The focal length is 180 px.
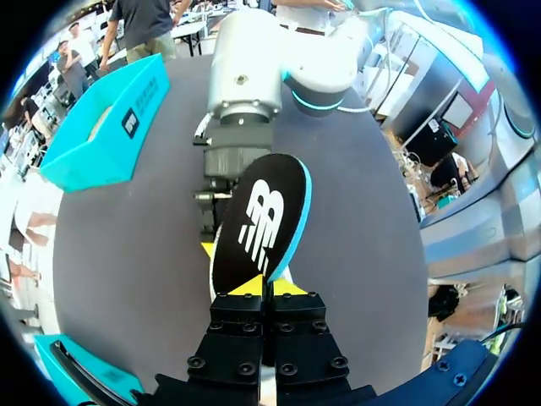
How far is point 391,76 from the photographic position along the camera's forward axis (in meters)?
1.074

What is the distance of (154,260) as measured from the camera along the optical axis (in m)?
0.245

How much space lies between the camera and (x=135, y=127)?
286 millimetres

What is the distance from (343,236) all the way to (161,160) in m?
0.387

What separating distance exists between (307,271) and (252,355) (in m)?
0.230

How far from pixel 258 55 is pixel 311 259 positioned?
0.985 feet

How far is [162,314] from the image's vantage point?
214 millimetres

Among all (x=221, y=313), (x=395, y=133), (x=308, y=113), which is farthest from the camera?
(x=395, y=133)

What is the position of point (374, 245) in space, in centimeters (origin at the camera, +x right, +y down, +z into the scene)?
(20.0, 7.3, 29.2)

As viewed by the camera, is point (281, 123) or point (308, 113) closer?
point (308, 113)

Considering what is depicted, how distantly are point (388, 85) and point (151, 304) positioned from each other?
6.904 feet

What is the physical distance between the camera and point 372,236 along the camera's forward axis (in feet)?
0.981

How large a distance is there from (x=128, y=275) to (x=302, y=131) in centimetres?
46.0

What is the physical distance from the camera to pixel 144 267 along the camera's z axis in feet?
0.780

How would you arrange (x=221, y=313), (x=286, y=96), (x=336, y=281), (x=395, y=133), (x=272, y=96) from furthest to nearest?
(x=395, y=133) > (x=286, y=96) > (x=336, y=281) > (x=272, y=96) > (x=221, y=313)

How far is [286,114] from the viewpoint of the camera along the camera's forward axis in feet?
1.290

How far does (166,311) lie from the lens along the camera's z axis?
0.217 meters

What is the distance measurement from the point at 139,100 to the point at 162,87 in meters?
0.146

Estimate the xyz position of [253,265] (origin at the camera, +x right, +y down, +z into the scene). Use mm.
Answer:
(-11, 39, 116)

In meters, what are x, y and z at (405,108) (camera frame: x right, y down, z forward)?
(1.349, -0.973, 1.176)

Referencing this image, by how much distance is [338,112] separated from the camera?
1.393 ft

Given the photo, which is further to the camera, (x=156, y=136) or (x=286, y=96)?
(x=286, y=96)

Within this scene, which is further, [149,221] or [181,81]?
[181,81]
